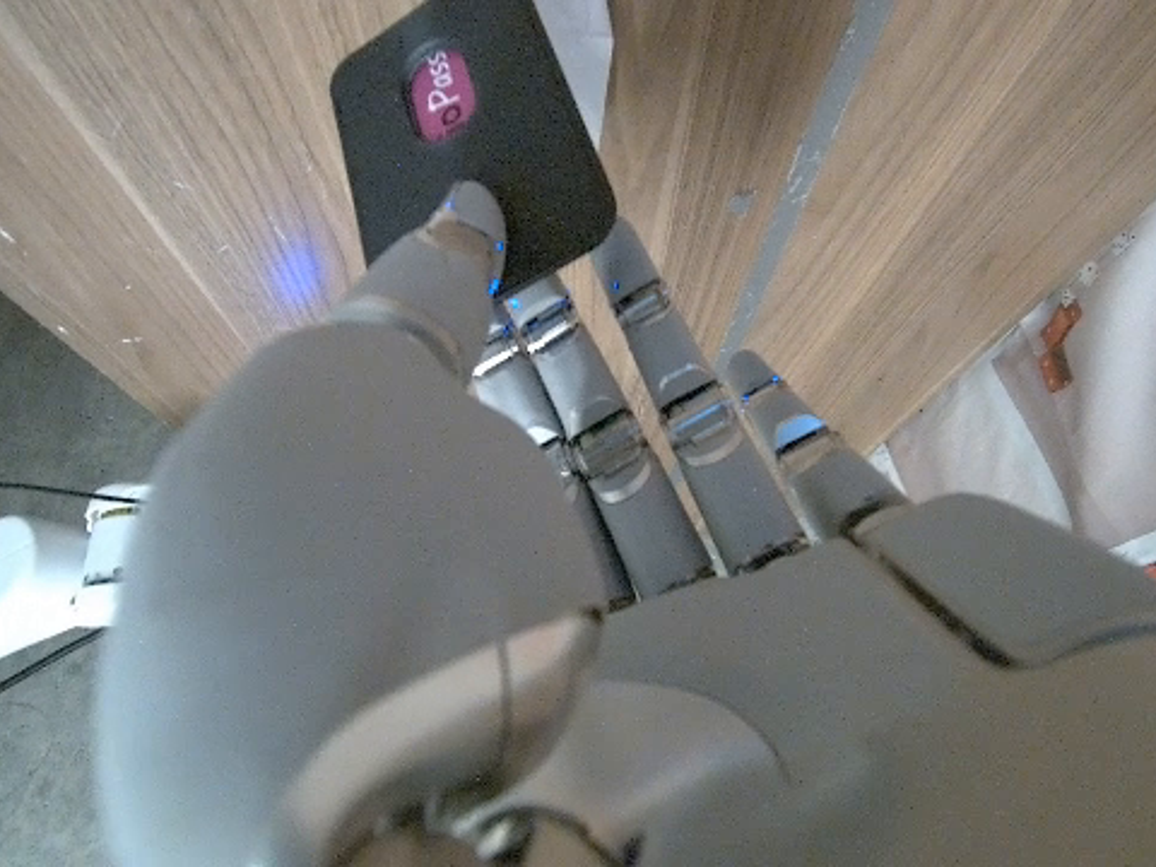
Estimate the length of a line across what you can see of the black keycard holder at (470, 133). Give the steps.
Real span: about 6.1 cm
Opposite edges: (352, 196), (574, 103)
Apparent span = sqrt((574 - 352)^2 + (196 - 103)^2) = 241 px
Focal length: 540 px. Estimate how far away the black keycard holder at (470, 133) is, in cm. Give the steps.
Distance from the camera = focal length * real span / apparent span = 540 * 6.1 / 241 = 13.7 cm
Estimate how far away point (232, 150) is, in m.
0.26
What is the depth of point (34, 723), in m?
0.78
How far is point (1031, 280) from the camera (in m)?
0.42
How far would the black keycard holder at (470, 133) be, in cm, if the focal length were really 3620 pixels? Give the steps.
Distance from the camera = focal length * real span / apparent span = 3620 * 6.1 / 241 = 91.6 cm
